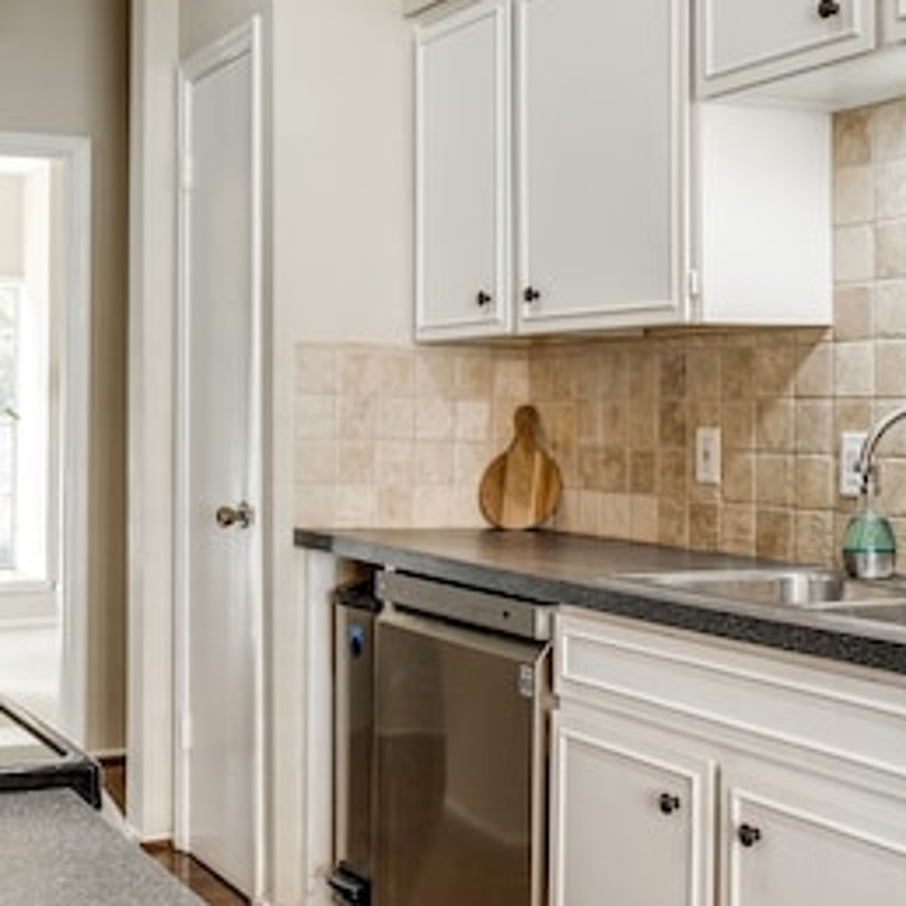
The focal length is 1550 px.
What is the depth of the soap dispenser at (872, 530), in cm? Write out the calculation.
Endpoints: (868, 468), (867, 579)
Real size ≈ 18.4 cm
Apparent size = √((868 − 867)² + (579 − 468)²) = 111 px
Distance = focal length × real size ÷ apparent size = 1550 × 18.4 ÷ 111 = 256.9 cm
